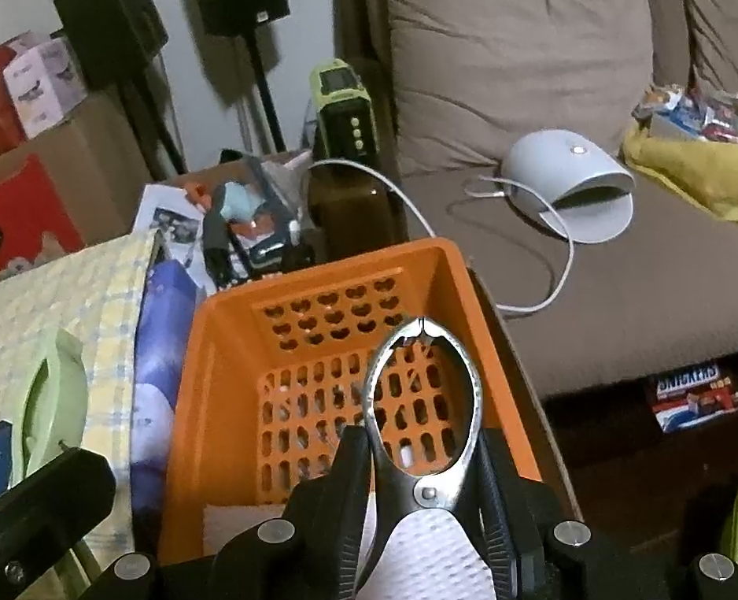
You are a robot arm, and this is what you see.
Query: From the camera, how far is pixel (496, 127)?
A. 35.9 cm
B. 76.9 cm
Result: B. 76.9 cm
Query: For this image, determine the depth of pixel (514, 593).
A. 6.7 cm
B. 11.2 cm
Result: A. 6.7 cm
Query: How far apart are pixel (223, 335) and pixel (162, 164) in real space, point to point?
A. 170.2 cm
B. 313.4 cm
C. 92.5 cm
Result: C. 92.5 cm
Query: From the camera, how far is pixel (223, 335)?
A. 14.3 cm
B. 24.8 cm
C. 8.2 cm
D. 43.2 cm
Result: D. 43.2 cm
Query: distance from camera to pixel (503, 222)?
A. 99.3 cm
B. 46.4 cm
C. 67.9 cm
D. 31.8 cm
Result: C. 67.9 cm
